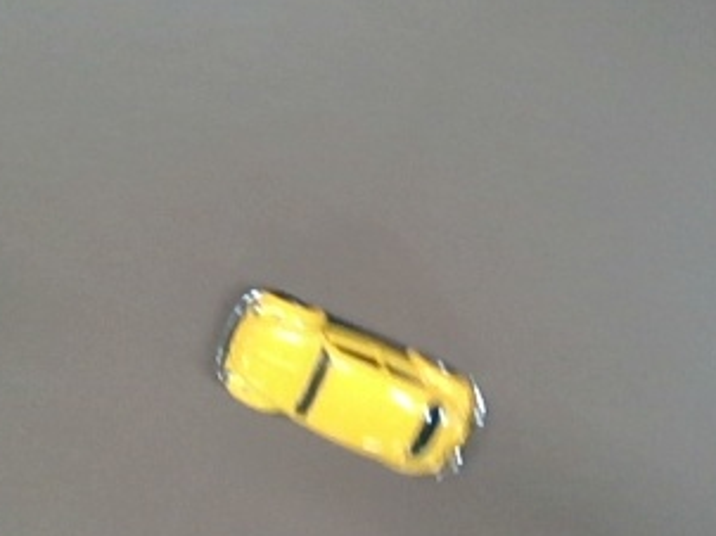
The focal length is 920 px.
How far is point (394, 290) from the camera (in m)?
0.39
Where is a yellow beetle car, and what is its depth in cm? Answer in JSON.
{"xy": [366, 392], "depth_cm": 36.2}
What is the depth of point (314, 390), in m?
0.36
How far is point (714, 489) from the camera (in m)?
0.40
